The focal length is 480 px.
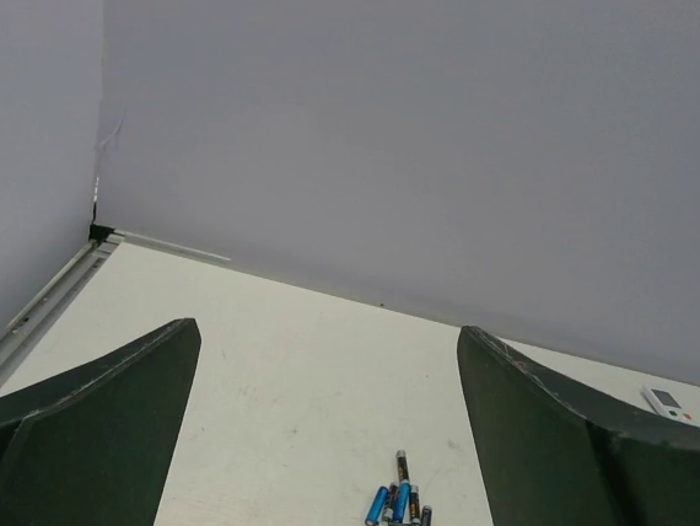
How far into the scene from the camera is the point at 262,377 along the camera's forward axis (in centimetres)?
56.3

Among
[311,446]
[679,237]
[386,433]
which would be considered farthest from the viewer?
[679,237]

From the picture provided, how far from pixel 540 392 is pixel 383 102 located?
0.60 metres

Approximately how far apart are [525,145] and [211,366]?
1.665 feet

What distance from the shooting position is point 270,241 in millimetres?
762

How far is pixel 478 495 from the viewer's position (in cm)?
51.0

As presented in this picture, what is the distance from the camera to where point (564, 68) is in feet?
2.04

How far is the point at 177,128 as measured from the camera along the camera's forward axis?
0.67m

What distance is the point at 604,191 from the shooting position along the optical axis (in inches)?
28.02

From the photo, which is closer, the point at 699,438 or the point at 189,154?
the point at 699,438

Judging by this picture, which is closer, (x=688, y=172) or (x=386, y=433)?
(x=386, y=433)

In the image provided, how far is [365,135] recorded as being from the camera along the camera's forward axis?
26.45 inches

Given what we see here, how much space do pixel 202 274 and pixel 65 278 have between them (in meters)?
0.18

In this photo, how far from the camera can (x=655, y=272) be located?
785mm

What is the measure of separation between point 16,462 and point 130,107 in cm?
68.1

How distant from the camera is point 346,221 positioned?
0.74 metres

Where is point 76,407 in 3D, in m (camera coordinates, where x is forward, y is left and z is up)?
(0.083, 0.048, -0.026)

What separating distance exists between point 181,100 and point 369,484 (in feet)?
1.75

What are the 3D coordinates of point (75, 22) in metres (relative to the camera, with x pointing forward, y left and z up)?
(0.534, 0.305, 0.267)

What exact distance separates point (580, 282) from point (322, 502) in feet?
1.87

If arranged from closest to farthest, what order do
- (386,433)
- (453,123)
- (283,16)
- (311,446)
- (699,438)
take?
1. (699,438)
2. (311,446)
3. (386,433)
4. (283,16)
5. (453,123)

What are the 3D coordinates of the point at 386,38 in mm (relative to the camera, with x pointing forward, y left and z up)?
(606, -45, 278)

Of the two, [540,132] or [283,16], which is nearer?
[283,16]
